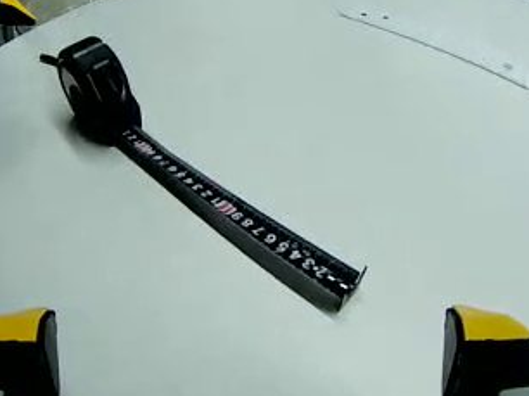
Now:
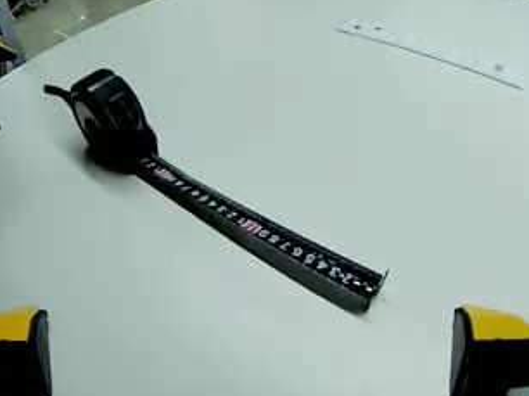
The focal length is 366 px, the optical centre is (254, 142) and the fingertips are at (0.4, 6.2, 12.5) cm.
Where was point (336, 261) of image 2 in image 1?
[310, 253]
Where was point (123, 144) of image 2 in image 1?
[105, 114]
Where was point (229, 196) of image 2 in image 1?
[206, 174]
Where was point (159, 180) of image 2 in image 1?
[139, 153]
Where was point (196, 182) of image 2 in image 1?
[174, 157]
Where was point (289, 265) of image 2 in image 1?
[260, 252]
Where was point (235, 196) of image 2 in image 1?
[213, 175]
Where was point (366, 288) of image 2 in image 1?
[340, 285]
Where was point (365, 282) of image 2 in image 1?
[340, 278]
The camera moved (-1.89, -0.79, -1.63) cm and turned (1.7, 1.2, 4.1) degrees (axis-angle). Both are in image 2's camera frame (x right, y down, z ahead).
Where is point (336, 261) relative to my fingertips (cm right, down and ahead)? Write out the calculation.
Match in image 1: (310, 253)
Lens distortion: small
Corrected for the turn = (310, 253) rotated by (-1.7, -1.2, -4.1) degrees = (311, 261)
Disparity in x = 311 - 336 = -25 px
Pixels from centre = 311 - 254 = 57 px
Depth = (focal length * move right - pixels from centre * move ahead) / disparity = (366 * (-1.89) - 57 * (-1.63)) / (-25) = (-691.74 - (-92.91)) / (-25) = -598.83 / (-25) = 24.0 cm
Right of the camera ~ 5.7 cm
Down from the camera ~ 8.3 cm
From the fingertips = (right, down, depth) - fingertips = (5.7, 8.3, 24.0) - (0.4, 6.2, 12.5) = (5.3, 2.1, 11.5) cm
Between the fingers? no
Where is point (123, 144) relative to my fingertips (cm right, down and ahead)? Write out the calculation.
Match in image 1: (105, 114)
Lens distortion: too large to triangulate
Depth by eye ~ 31.5 cm
Right of the camera ~ -11.8 cm
Down from the camera ~ 0.2 cm
From the fingertips = (right, down, depth) - fingertips = (-11.8, 0.2, 31.5) - (0.4, 6.2, 12.5) = (-12.2, -6.0, 19.0) cm
Between the fingers? no
